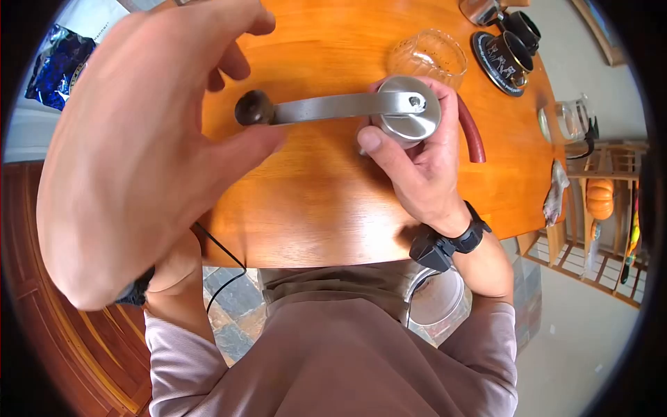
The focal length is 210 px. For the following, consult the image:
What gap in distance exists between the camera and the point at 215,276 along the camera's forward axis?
1.019m

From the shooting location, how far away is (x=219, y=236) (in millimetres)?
255

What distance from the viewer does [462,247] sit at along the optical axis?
20.3 cm

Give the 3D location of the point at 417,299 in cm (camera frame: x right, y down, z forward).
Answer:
(45.0, 48.9, 93.1)

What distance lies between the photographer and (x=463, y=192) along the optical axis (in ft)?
0.886

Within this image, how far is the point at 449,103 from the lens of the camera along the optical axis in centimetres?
13.2

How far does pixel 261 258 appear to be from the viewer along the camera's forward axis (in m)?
0.263

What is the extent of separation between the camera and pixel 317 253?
0.881 ft

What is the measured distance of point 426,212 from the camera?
174 mm

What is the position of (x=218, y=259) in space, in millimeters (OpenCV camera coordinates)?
(-155, 82, 267)

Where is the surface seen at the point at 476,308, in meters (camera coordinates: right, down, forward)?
(0.234, 0.169, 0.246)

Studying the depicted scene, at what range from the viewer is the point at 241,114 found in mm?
115

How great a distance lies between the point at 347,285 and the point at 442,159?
0.366 meters
